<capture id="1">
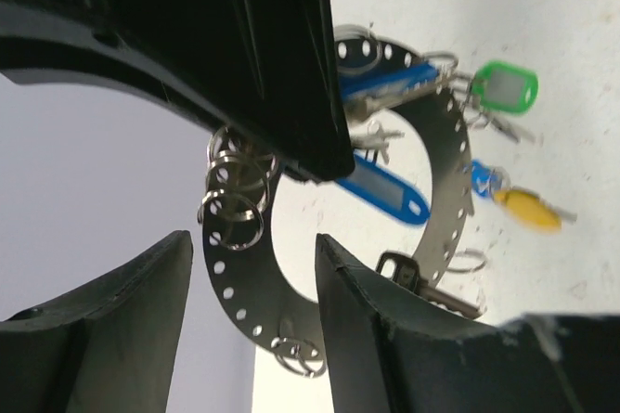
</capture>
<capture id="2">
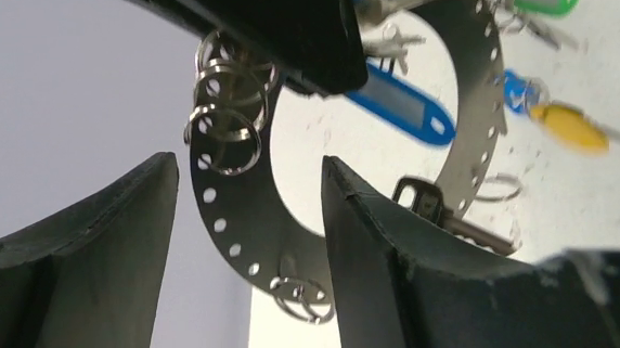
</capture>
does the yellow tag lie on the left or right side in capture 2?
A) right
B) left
A)
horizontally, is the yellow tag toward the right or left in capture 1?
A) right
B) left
A)
